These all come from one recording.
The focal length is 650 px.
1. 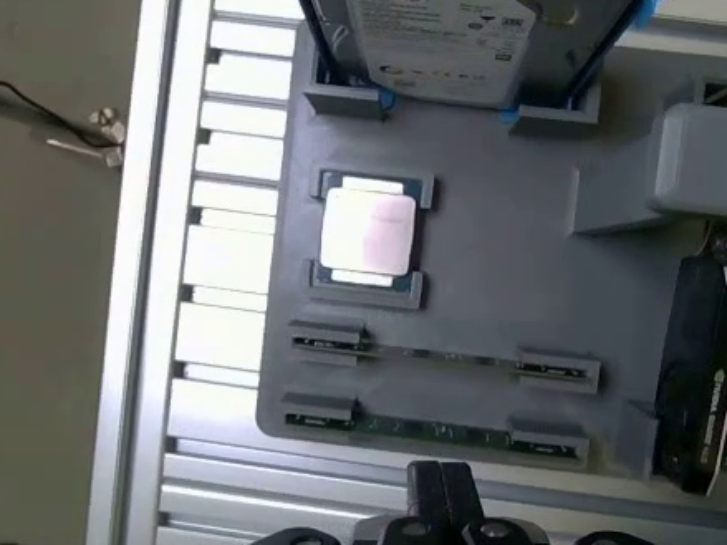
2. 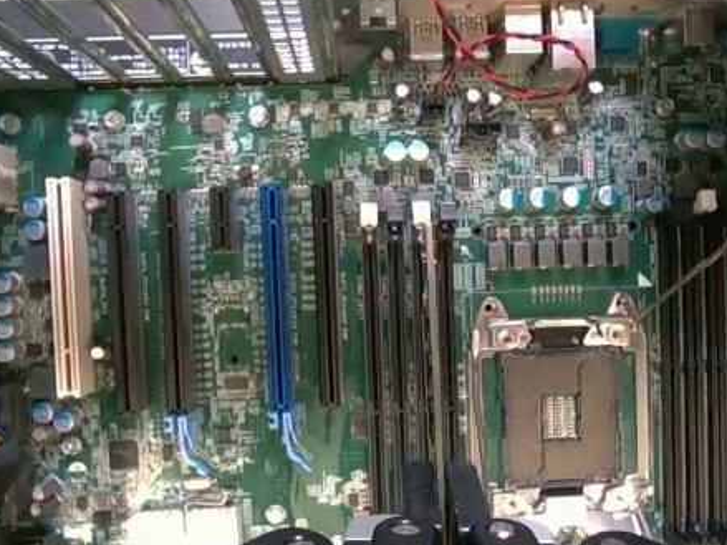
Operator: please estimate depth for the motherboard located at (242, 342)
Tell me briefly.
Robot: Looks like 274 mm.
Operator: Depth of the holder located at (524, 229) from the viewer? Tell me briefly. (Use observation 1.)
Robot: That's 314 mm.
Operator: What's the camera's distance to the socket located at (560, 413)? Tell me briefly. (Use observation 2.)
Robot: Approximately 272 mm.
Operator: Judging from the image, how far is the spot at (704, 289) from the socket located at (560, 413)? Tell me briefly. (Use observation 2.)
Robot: About 82 mm.
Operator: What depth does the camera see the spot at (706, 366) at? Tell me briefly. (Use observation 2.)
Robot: Estimated at 272 mm.
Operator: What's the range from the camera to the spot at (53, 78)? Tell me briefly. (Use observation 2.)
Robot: It's 262 mm away.
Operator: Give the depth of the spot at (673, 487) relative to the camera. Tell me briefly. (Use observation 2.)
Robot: 270 mm.
